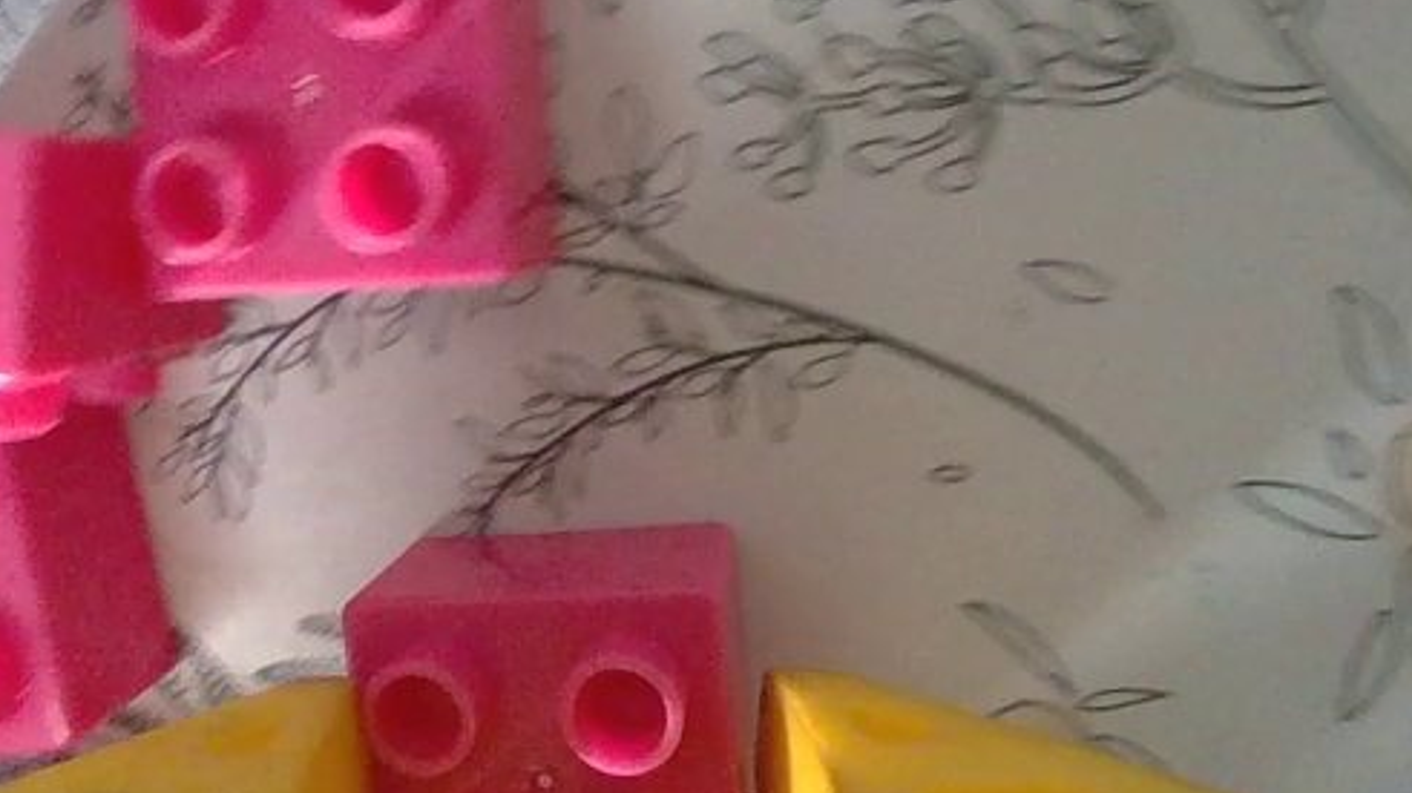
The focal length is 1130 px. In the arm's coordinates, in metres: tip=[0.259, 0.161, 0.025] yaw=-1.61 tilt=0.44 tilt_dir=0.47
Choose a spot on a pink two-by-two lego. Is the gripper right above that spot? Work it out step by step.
Pink two-by-two lego: pixel (544, 780)
Spot straight below the gripper: (566, 731)
Error right in the picture ≈ -0.001 m
Error up in the picture ≈ -0.002 m
Picture right, in the arm's axes = (cos(yaw), sin(yaw)) = (cos(-1.61), sin(-1.61)) = (-0.039, -0.999)
Picture up, in the arm's axes = (-sin(yaw), cos(yaw)) = (0.999, -0.039)
Move = error right × picture right + error up × picture up = -0.001 × (-0.039, -0.999) + (-0.002) × (0.999, -0.039) = (-0.002, 0.001) m
Goal = tip + move = (0.259, 0.161) + (-0.002, 0.001) = (0.257, 0.162) m
Distance to move = √((-0.002)² + 0.001²) = 0.002 m
Lined up (within 0.02 m)? 0.002 < 0.02, so yes
